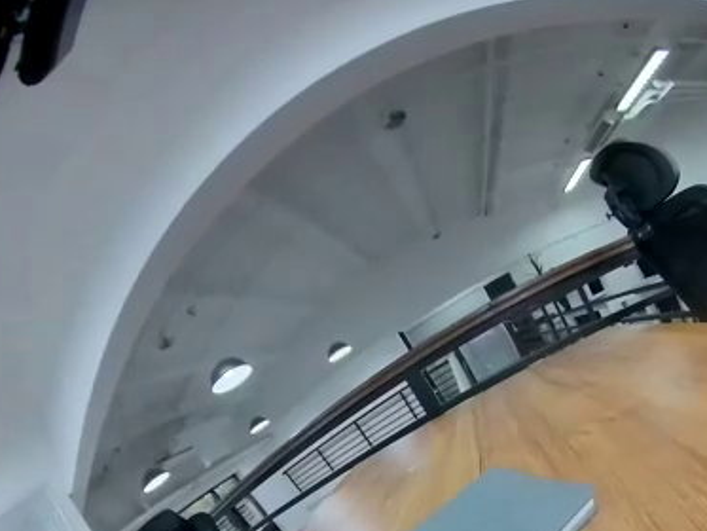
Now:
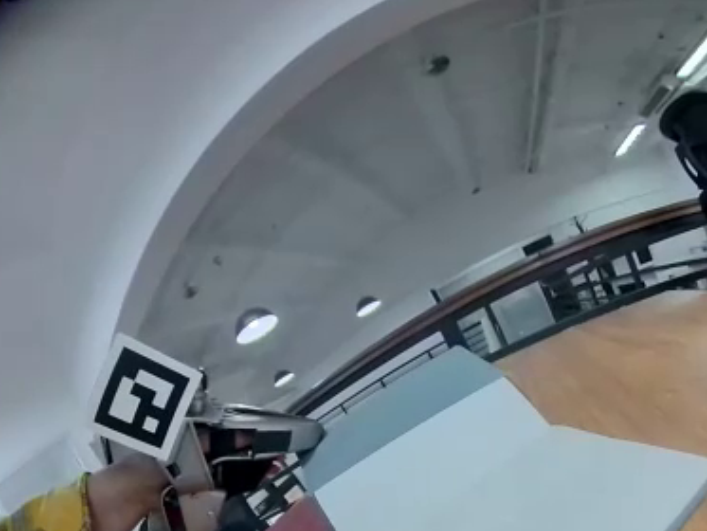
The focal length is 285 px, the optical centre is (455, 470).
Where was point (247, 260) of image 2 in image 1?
[220, 310]
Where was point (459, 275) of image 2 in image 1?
[426, 317]
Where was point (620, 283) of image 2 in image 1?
[576, 315]
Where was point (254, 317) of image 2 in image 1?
[229, 367]
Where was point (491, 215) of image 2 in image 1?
[453, 258]
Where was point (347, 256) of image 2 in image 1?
[317, 304]
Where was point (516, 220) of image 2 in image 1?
[476, 260]
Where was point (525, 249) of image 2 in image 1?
[487, 288]
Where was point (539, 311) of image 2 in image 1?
[504, 347]
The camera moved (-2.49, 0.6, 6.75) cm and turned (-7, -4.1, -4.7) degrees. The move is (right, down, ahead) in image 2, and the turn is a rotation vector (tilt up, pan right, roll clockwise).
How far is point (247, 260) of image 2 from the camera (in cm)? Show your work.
Same point in image 1: (220, 310)
Lens distortion: too large to triangulate
Depth by eye ≈ 284.6 cm
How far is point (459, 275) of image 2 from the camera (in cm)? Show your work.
Same point in image 1: (426, 317)
Lens distortion: too large to triangulate
Depth by eye ≈ 505.0 cm
